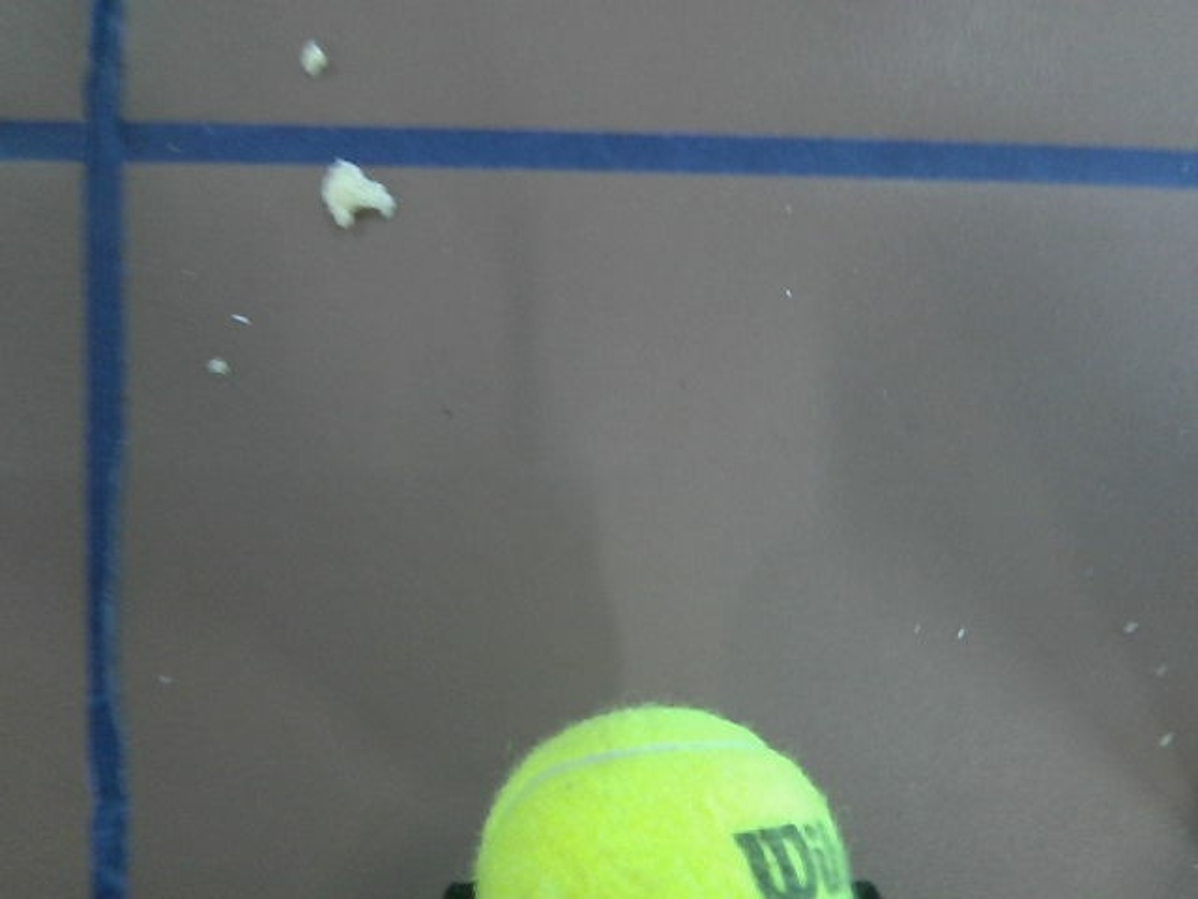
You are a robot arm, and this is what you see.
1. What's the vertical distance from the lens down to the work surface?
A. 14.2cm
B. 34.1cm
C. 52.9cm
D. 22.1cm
D.
